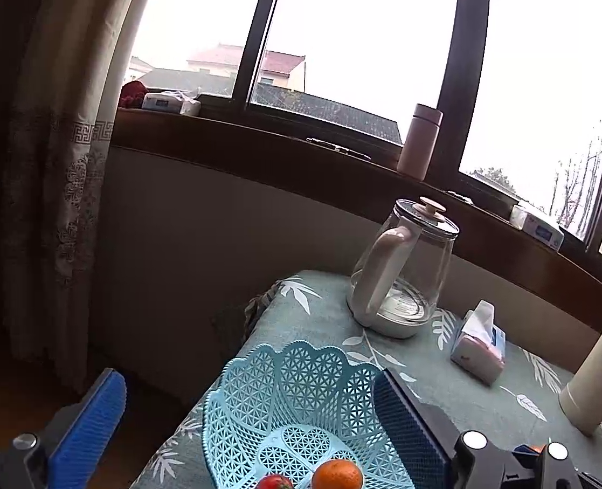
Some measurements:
### Camera-to-spot at pixel column 463, row 119 range?
[A] 1.962 m
[B] 1.199 m
[C] 0.732 m
[C]

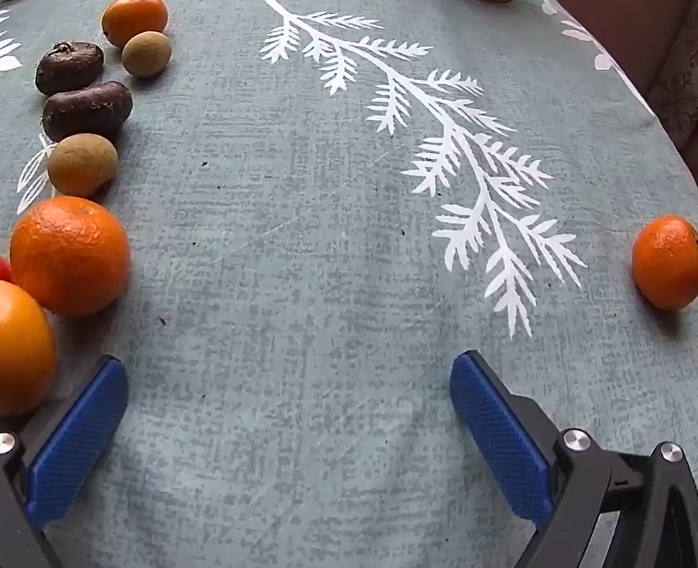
### Camera-to-spot at pixel column 522, row 340 range?
[A] 0.072 m
[B] 0.125 m
[C] 0.218 m
[B]

